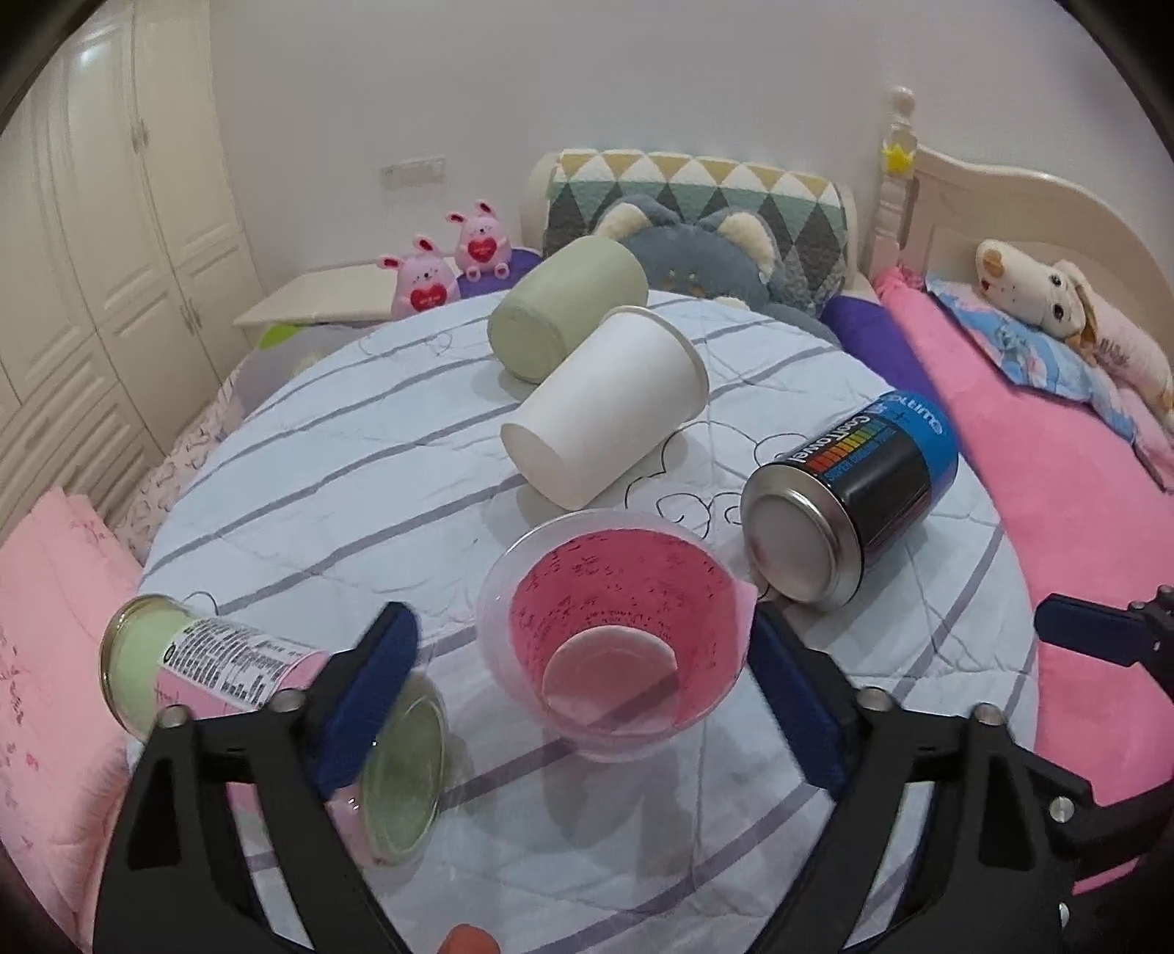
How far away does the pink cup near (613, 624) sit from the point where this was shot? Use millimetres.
Maybe 166 millimetres.

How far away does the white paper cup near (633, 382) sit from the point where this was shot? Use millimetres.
Maybe 198 millimetres.

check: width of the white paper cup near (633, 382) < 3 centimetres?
nope

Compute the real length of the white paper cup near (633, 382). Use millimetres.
My estimate is 102 millimetres.

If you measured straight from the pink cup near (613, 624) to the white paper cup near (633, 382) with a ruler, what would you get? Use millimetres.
It comes to 104 millimetres.

